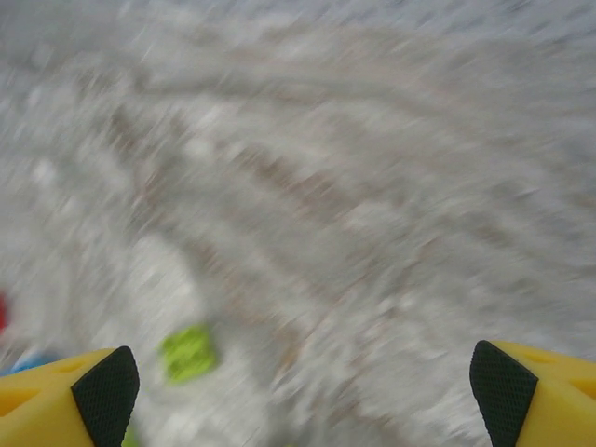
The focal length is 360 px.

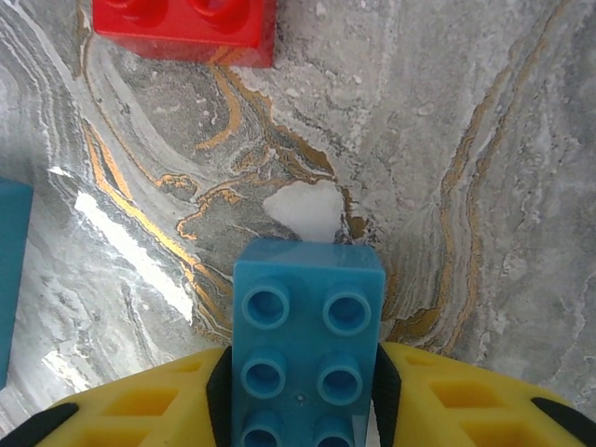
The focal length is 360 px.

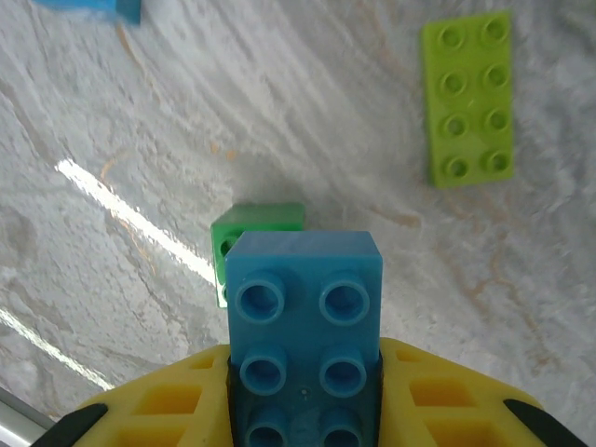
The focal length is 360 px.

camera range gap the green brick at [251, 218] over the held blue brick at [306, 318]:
6 cm
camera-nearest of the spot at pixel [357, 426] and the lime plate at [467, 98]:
The spot at pixel [357, 426]
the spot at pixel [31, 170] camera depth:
16 cm
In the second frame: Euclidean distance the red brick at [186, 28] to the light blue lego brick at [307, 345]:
7 cm
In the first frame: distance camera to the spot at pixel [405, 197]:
31 cm
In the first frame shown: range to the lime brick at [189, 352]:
25 cm
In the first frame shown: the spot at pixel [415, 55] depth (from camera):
37 cm
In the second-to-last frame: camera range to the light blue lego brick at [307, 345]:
7 cm
